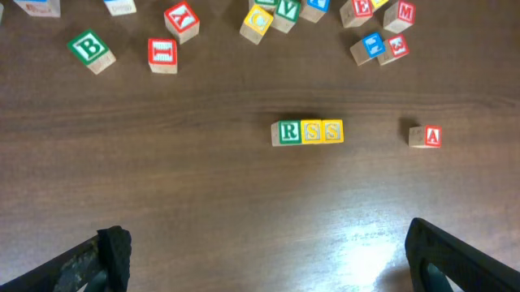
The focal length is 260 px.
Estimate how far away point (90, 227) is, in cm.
30.0
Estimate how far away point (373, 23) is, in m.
0.414
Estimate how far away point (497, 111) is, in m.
0.473
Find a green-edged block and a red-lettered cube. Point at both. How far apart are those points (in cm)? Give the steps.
Green-edged block: pixel (87, 45), depth ~ 28.1 cm
Red-lettered cube: pixel (161, 47), depth ~ 30.1 cm
Gap in the image plane ~ 7.3 cm
Depth gap = 30.1 - 28.1 = 2.0 cm
Distance = sqrt(gap in the image plane**2 + depth gap**2) = sqrt(7.3**2 + 2.0**2) = 7.6 cm
